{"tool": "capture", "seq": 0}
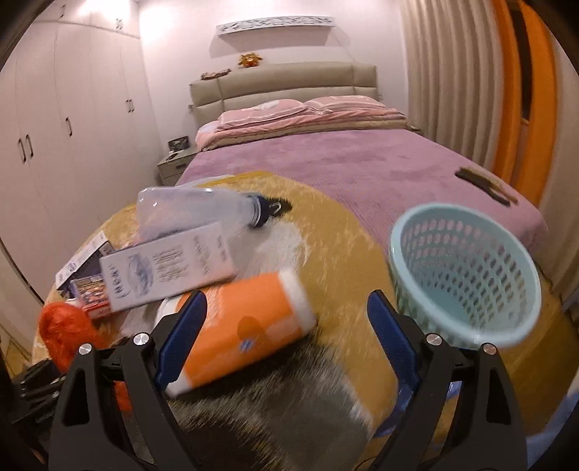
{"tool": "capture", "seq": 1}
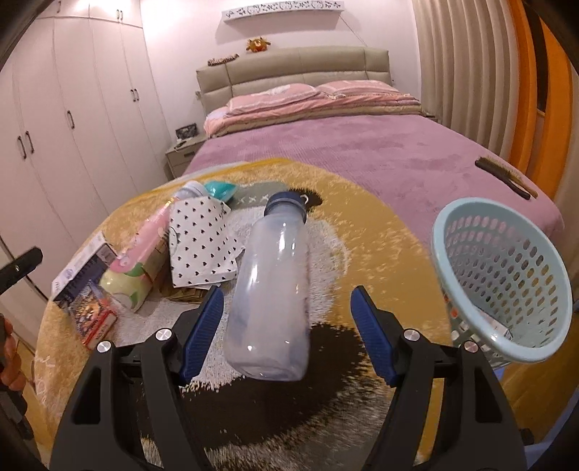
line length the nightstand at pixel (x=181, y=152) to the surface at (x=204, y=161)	108.8 centimeters
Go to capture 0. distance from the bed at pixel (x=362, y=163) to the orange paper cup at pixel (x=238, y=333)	97.6 centimeters
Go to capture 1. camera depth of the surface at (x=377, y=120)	127.2 centimeters
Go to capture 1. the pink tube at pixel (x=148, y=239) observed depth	19.5 centimeters
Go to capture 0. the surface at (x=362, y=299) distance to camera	18.7 centimeters
